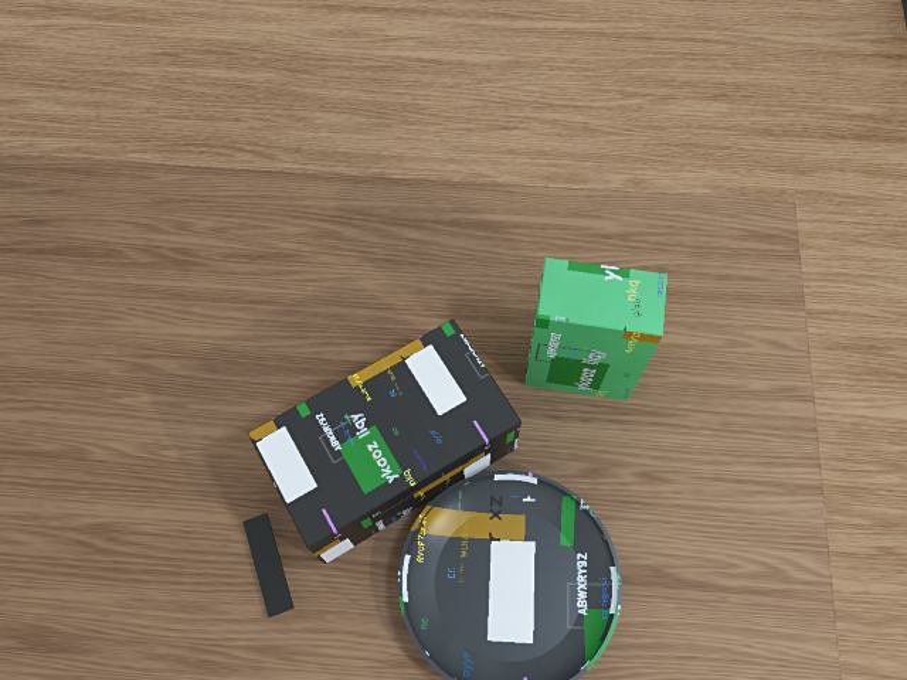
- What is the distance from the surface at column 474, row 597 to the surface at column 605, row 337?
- Approximately 20 centimetres
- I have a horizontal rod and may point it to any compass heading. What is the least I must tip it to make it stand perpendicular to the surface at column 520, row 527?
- Approximately 90 degrees
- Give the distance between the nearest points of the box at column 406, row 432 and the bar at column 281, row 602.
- Approximately 2 centimetres
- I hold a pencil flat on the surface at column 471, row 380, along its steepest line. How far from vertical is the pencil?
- Approximately 90 degrees
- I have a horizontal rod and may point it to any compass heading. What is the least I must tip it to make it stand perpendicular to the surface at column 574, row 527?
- Approximately 61 degrees
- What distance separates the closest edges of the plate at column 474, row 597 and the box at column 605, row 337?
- Approximately 7 centimetres
